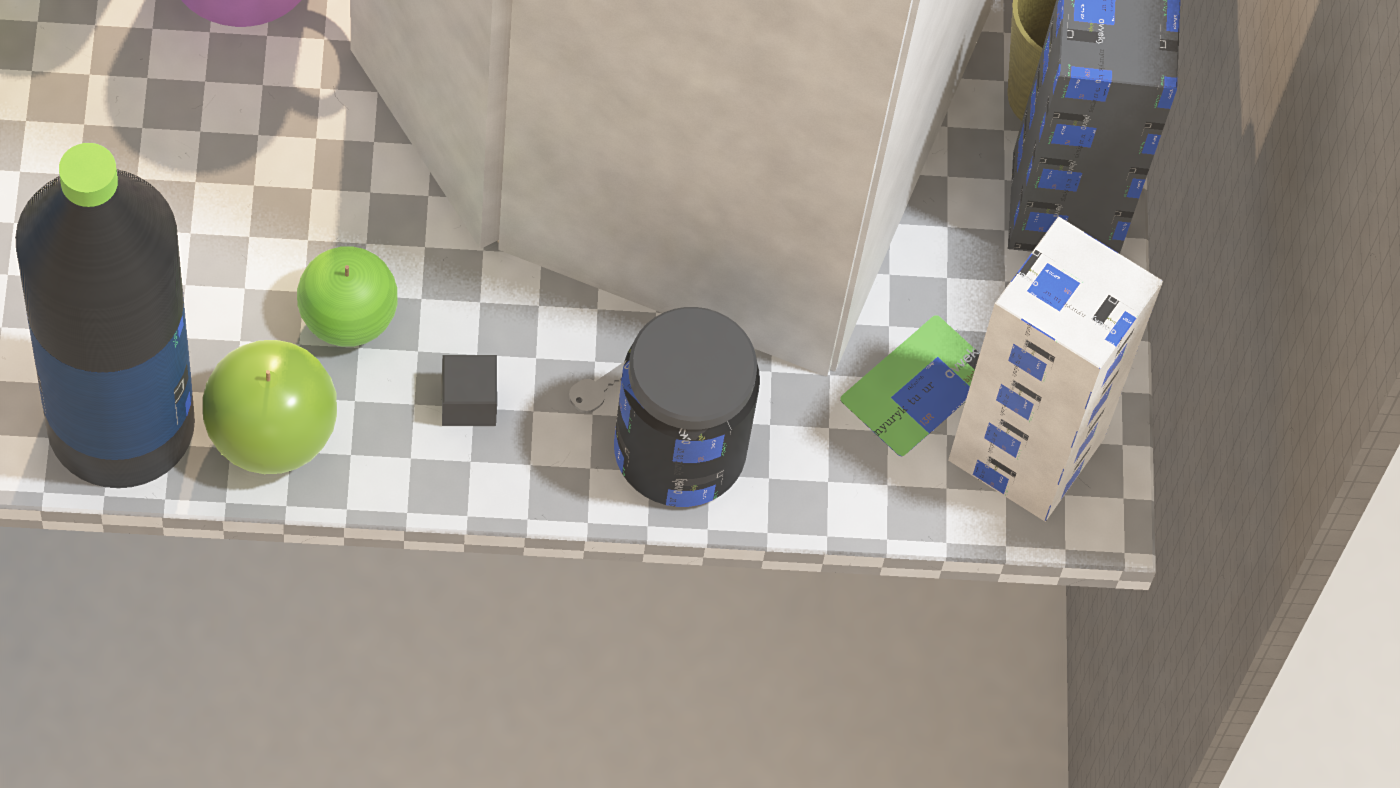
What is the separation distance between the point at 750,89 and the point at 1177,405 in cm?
73.1

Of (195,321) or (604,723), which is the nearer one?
(195,321)

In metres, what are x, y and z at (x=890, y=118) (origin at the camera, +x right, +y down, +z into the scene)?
(0.103, -0.149, 2.204)

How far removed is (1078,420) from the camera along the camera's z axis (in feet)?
7.615

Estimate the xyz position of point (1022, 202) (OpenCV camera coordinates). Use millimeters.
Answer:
(196, -116, 2471)

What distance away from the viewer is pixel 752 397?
7.726 feet

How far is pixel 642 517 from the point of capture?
7.968 ft

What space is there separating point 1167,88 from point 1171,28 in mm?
40

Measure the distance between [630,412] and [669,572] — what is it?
0.991m

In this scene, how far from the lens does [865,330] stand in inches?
98.20

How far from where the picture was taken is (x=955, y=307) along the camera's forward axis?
250.6 centimetres

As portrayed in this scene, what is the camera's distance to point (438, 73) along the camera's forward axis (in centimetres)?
239.9

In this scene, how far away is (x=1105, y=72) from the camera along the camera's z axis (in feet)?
7.672

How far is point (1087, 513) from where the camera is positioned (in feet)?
8.040

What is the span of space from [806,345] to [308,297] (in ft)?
0.984

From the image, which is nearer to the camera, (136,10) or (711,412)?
(711,412)

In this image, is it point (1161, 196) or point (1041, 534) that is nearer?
point (1041, 534)

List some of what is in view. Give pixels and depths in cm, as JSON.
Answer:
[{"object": "key", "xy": [593, 390], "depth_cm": 245.9}, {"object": "bottle", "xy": [107, 321], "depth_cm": 221.9}]
